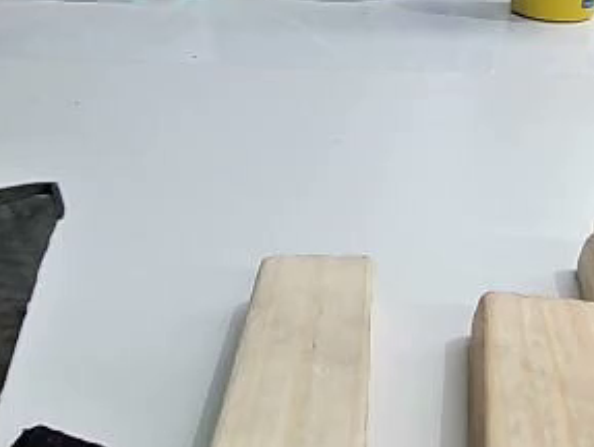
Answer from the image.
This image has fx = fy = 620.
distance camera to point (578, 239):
23.8cm
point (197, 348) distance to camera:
19.4cm
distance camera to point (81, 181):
27.4cm
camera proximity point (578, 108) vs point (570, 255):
point (570, 255)
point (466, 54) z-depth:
41.5cm
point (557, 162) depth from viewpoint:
28.9cm
